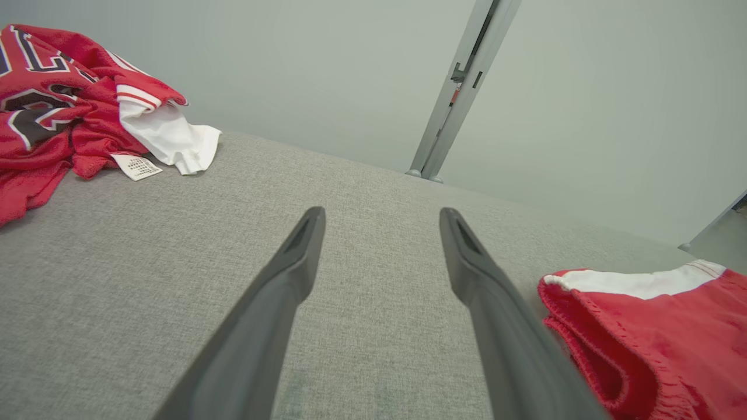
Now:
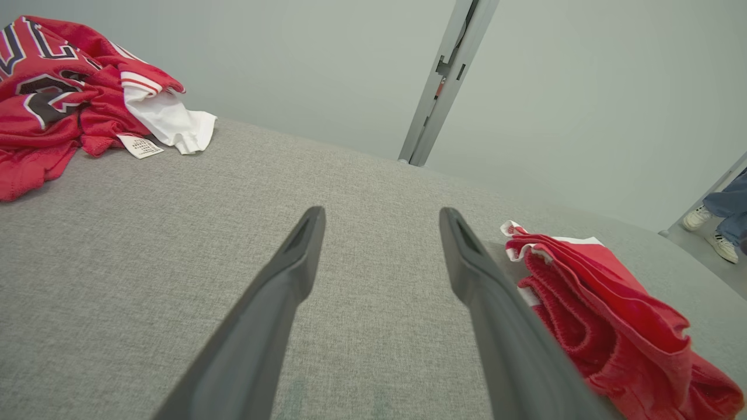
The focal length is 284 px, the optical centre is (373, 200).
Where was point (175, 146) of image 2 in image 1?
[175, 165]
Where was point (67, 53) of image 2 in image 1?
[59, 66]
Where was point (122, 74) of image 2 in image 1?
[118, 88]
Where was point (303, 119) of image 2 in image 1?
[312, 128]
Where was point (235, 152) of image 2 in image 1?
[240, 171]
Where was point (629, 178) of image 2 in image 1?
[651, 190]
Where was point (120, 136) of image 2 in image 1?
[115, 156]
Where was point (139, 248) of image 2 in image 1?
[128, 293]
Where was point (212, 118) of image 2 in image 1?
[216, 132]
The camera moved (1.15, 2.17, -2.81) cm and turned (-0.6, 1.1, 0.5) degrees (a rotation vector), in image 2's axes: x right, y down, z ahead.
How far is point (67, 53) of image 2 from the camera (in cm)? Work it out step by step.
In image 1: (59, 66)
Lens distortion: too large to triangulate
Depth by eye ~ 24.2 cm
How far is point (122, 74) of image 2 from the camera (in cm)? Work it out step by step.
In image 1: (118, 88)
Lens distortion: too large to triangulate
Depth by eye ~ 26.2 cm
